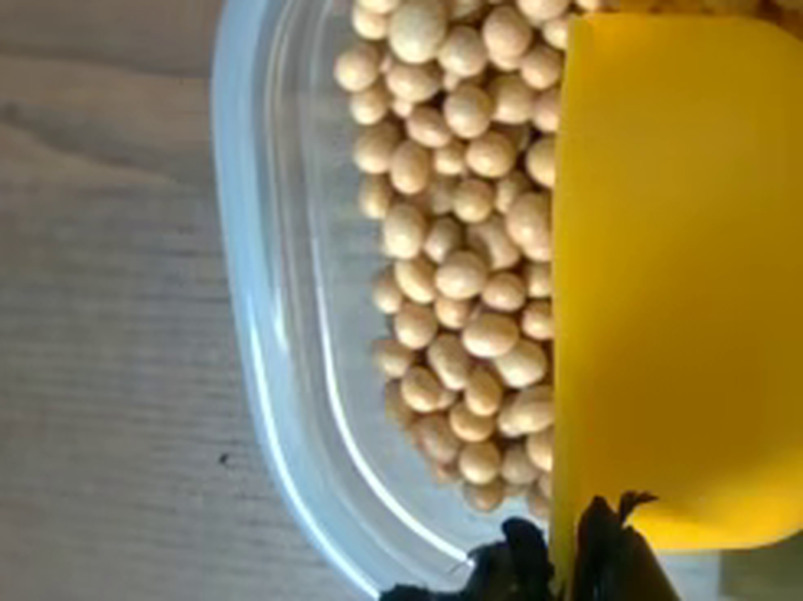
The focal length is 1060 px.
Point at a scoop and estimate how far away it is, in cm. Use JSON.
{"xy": [706, 217], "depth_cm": 10.9}
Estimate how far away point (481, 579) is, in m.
0.09
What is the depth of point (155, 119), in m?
0.21
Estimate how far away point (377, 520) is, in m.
0.15
